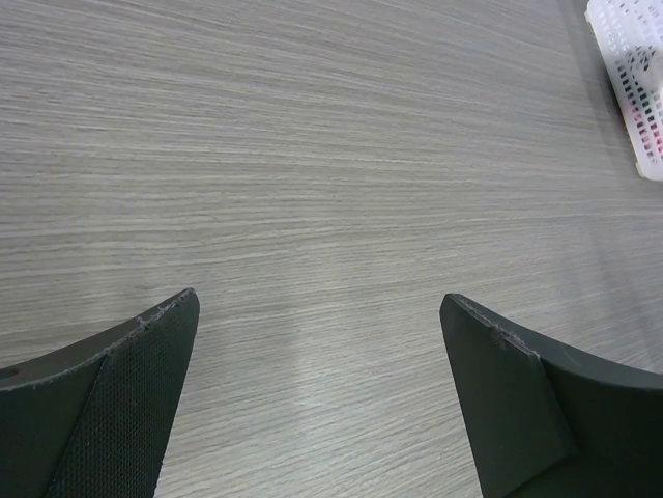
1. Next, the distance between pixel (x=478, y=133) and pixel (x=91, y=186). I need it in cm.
32.3 cm
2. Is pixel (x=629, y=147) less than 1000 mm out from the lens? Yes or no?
yes
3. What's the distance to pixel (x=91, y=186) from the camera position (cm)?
21.0 cm
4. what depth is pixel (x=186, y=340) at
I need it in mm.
137 mm
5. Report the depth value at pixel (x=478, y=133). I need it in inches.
15.0 in
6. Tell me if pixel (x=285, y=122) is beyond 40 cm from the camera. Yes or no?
no
